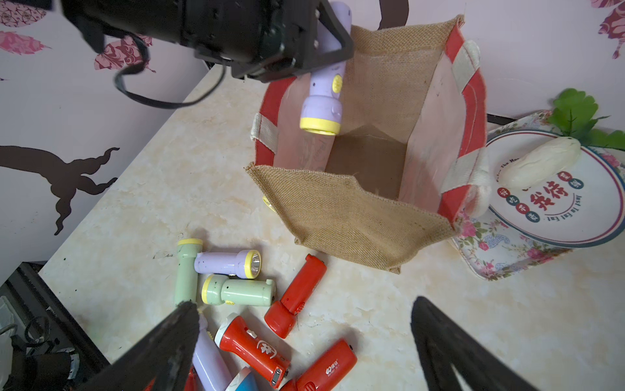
tool tip to the lilac flashlight at pixel (322,109): 19.7 cm
end effector tip to the floral tray at pixel (498,251) distance: 40.5 cm
hand lateral shift for the red flashlight at pixel (281,314): 3.8 cm left
fingertips → the bag at pixel (400,144): 43.1 cm
TCP approach offset of the red flashlight at pixel (281,314): 15.9 cm
Up/down (gripper camera) from the tool axis to the red flashlight at pixel (281,314): down
